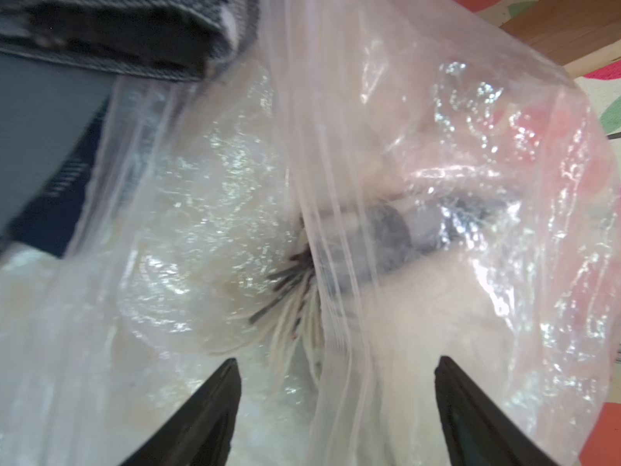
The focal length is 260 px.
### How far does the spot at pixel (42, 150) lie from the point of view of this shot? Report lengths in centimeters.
13 cm

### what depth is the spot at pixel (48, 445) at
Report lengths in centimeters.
14 cm

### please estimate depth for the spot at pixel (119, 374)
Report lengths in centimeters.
16 cm

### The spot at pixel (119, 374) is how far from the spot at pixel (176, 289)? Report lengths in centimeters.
5 cm

